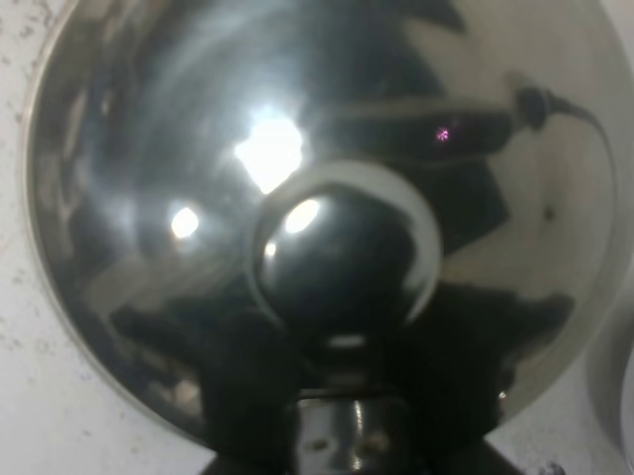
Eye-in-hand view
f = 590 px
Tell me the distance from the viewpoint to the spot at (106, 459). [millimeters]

About 164 millimeters from the camera.

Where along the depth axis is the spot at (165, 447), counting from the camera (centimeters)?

It's about 16.6 centimeters away.

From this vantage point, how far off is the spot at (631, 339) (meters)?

It's 0.200 meters away.

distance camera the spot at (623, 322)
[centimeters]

Its depth is about 19.9 centimeters.

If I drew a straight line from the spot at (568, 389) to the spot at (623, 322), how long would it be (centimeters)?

Roughly 2.9 centimeters.

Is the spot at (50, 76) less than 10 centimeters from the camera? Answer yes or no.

No.

